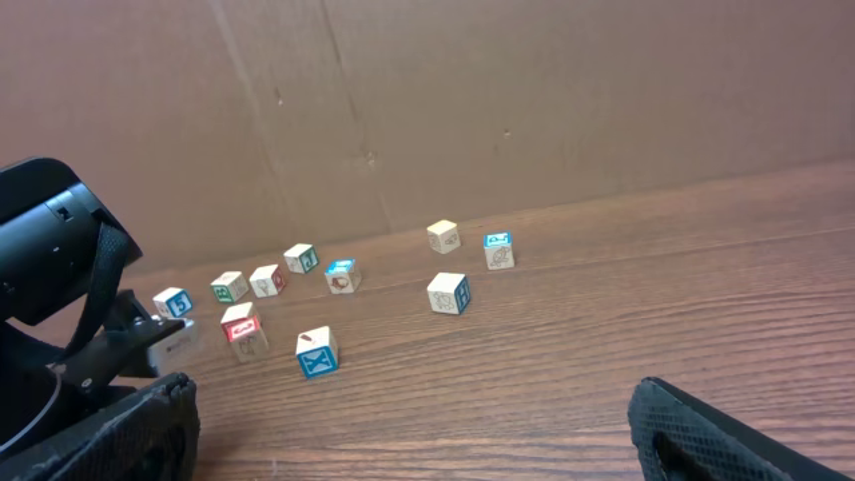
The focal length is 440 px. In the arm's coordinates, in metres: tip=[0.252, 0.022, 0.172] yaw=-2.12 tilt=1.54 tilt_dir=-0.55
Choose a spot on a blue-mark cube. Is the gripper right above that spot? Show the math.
Blue-mark cube: pixel (315, 341)
Going straight down, the gripper lands: below the picture
Gap right in the picture ≈ -0.139 m
Gap up in the picture ≈ 0.244 m
Picture right, in the arm's axes = (cos(yaw), sin(yaw)) = (cos(-2.12), sin(-2.12)) = (-0.522, -0.853)
Picture up, in the arm's axes = (-sin(yaw), cos(yaw)) = (0.853, -0.522)
Move = gap right × picture right + gap up × picture up = -0.139 × (-0.522, -0.853) + 0.244 × (0.853, -0.522) = (0.281, -0.009) m
New position = tip + move = (0.252, 0.022) + (0.281, -0.009) = (0.533, 0.013) m
Distance to move = √(0.281² + (-0.009)²) = 0.281 m
Lined up (within 0.02 m)? 0.281 ≥ 0.02, so no
